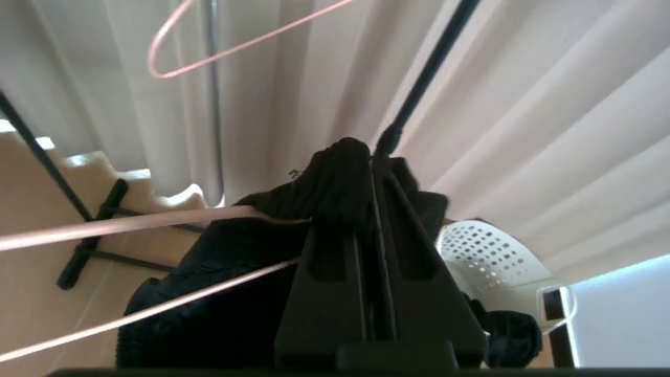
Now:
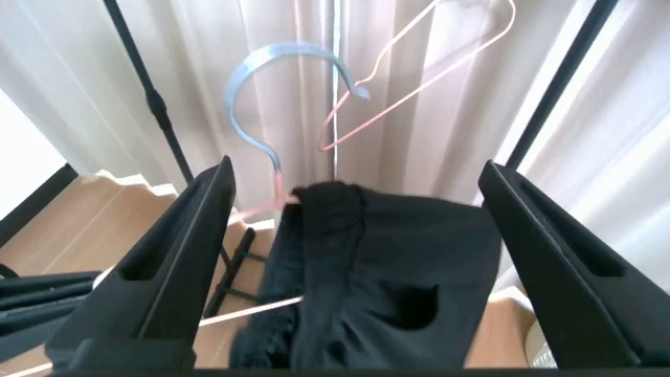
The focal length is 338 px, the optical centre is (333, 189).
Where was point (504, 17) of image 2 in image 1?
out of view
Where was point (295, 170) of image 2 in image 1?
[171, 109]
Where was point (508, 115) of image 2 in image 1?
[404, 59]
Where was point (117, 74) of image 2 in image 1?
out of view
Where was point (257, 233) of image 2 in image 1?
[130, 185]
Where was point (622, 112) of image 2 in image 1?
[507, 66]
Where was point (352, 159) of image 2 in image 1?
[237, 99]
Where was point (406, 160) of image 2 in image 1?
[298, 104]
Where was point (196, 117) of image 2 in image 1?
[18, 28]
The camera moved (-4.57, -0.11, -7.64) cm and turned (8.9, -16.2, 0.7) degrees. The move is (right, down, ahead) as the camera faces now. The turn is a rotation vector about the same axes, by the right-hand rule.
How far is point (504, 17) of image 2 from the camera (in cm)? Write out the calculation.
In image 1: out of view, so can't triangulate
Depth ~ 55.2 cm
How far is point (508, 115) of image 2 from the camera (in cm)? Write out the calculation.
In image 1: (404, 59)
Lens distortion: small
With the camera's turn undone = (404, 59) rotated by (-8.9, 16.2, -0.7) degrees = (505, 105)
Parallax in y = 105 - 115 = -10 px
Pixels from centre = 105 - 189 = -84 px
Depth = (focal length * move down - pixels from centre * move ahead) / parallax = (338 * (-0.11) - (-84) * (-7.64)) / (-10) = (-37.18 - 641.76) / (-10) = -678.94 / (-10) = 67.9 cm
